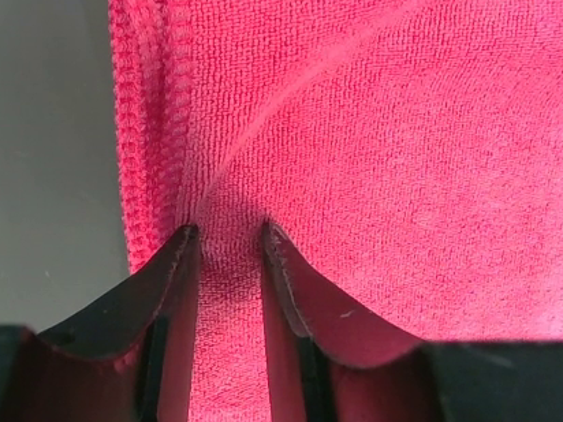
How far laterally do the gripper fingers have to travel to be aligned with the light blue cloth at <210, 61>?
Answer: I can't answer that: there isn't a light blue cloth in the photo.
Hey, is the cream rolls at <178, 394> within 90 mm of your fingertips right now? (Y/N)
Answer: I can't spot any cream rolls.
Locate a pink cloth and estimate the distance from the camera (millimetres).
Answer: <436, 86>, 141 mm
